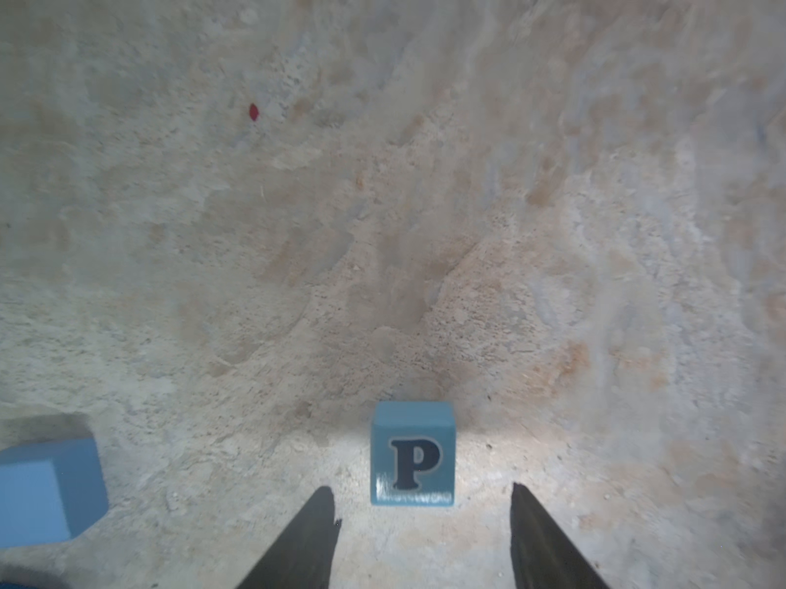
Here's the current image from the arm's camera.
The arm's lateral step to align the jaws with the blue block at column 37, row 485 is 12.8 cm to the left.
The fingertips would come level with the blue block at column 37, row 485 after a forward move of 0.9 cm.
